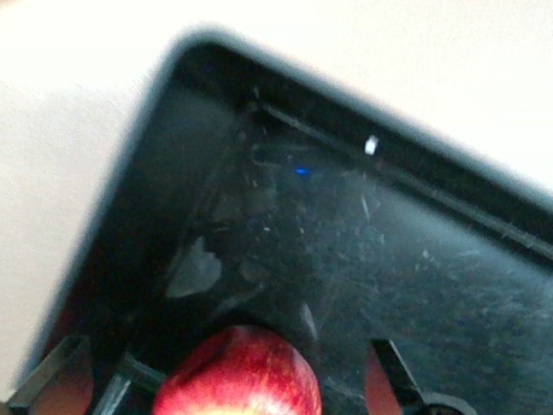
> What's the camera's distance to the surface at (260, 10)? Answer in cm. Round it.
About 22 centimetres from the camera.
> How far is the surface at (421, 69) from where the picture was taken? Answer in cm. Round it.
The depth is 22 centimetres.
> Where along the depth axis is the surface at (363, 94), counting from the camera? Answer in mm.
Maybe 224 millimetres.
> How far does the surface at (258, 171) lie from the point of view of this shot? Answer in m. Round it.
Looks like 0.23 metres.
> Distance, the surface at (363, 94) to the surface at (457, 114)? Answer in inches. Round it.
roughly 2 inches
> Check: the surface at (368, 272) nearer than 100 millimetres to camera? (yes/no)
no
